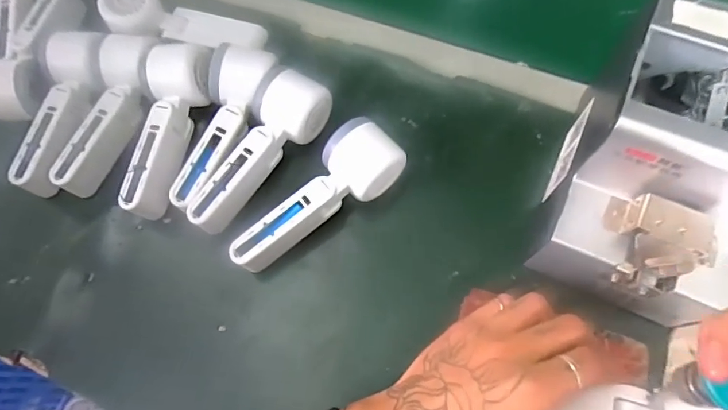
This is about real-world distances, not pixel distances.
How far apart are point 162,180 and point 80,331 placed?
140 mm

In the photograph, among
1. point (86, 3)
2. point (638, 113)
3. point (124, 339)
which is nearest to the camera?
point (638, 113)

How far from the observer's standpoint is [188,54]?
1.350ft

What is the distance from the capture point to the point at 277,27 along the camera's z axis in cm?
46.8

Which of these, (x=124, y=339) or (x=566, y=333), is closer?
(x=566, y=333)

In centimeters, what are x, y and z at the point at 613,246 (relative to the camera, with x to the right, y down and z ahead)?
(17.6, 2.9, 31.9)

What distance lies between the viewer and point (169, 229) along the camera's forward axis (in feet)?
1.37

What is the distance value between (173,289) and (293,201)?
0.450 feet

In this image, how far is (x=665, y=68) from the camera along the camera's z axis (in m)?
0.32

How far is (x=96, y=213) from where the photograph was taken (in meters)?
0.42

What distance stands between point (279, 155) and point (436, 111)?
159 millimetres

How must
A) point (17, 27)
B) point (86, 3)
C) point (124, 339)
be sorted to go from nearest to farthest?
1. point (124, 339)
2. point (17, 27)
3. point (86, 3)

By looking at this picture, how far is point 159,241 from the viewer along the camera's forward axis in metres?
0.41

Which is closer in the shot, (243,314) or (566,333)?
(566,333)

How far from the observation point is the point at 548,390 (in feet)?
0.85

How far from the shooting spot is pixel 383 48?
0.47 meters

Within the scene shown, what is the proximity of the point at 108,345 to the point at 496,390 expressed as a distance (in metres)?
0.31

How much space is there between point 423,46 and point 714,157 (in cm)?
28.8

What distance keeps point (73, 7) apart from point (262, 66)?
0.24 meters

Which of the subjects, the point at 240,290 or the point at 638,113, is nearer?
the point at 638,113

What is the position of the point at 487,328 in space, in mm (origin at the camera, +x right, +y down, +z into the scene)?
(80, 81, 295)

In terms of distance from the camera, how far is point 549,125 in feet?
1.41

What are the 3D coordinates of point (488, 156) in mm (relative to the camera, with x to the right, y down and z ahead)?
(117, -46, 425)
